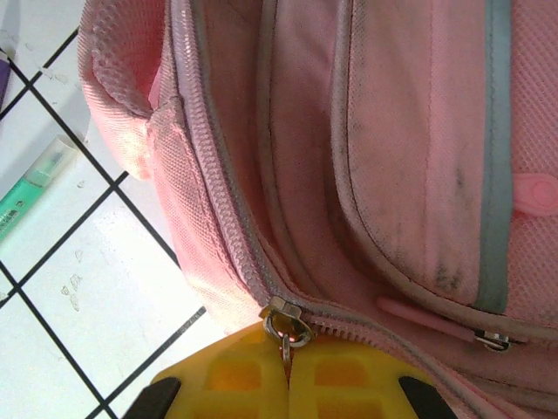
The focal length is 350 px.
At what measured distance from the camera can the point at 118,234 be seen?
0.22 metres

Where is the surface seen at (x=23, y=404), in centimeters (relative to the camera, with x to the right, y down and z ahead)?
(-17.2, 12.9, 23.0)

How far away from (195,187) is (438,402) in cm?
7.2

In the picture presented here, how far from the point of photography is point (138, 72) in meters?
0.12

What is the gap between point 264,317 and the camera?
85 mm

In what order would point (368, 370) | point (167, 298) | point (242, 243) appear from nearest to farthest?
1. point (368, 370)
2. point (242, 243)
3. point (167, 298)

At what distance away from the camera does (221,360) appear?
0.07 meters

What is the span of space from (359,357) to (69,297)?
0.22 m

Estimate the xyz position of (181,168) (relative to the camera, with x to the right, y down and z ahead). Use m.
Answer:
(-0.027, -0.012, 0.095)

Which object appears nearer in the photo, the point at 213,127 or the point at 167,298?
the point at 213,127

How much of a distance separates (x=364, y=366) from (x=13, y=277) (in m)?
0.26

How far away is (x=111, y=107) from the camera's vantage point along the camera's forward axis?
0.11 metres

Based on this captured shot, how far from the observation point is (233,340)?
0.257 feet

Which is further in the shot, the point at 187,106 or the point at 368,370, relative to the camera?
the point at 187,106

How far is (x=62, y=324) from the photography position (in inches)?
8.96

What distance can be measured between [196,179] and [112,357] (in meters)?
0.18

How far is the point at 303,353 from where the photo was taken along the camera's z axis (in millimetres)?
72

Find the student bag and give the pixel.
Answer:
(393, 130)
